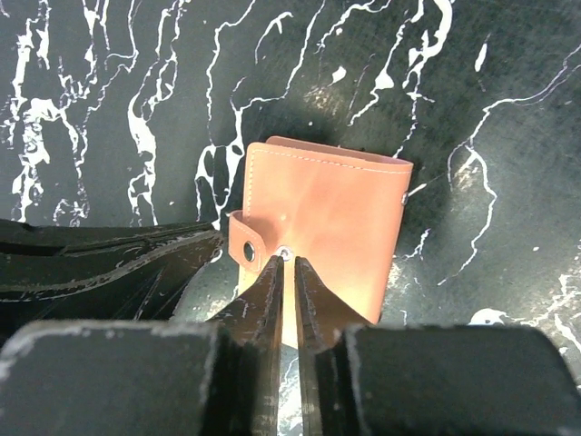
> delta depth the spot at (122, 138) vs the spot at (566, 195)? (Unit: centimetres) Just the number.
7.0
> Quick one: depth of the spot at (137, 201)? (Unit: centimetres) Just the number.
22.6
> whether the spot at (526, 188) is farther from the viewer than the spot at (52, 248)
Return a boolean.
true
